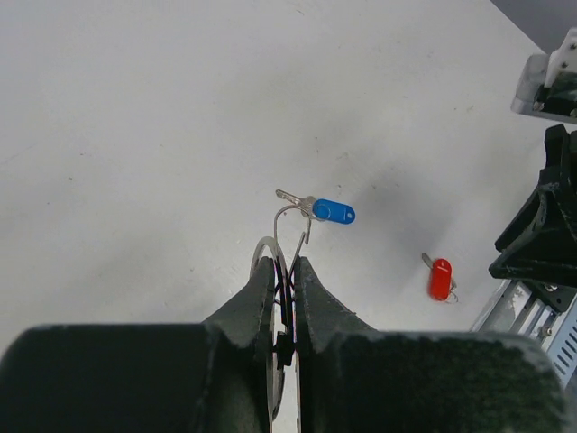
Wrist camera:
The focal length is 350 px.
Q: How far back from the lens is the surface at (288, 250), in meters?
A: 0.365
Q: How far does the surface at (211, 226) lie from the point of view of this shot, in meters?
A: 0.353
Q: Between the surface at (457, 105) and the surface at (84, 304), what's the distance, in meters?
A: 0.496
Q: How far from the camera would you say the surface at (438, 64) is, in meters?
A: 0.488
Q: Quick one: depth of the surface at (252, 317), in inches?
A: 3.3
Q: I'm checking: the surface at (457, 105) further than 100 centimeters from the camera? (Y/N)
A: N
